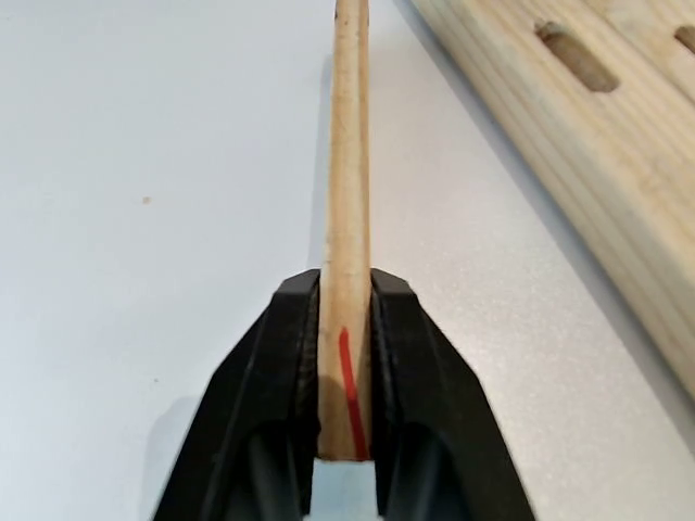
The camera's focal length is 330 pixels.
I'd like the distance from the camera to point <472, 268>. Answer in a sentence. Point <472, 268> lies at roughly 0.12 m from the camera.
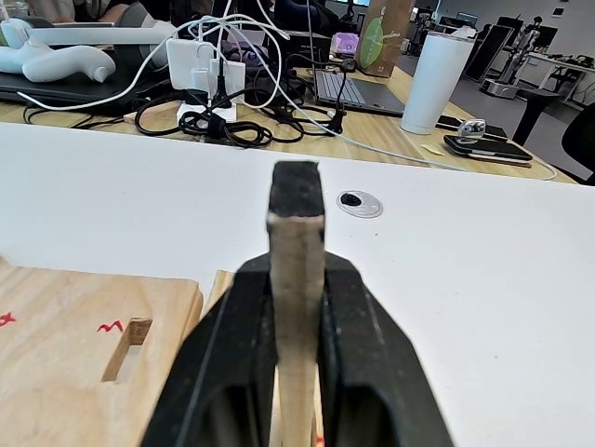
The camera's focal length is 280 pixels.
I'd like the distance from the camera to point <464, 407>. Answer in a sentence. Point <464, 407> lies at roughly 0.18 m from the camera.
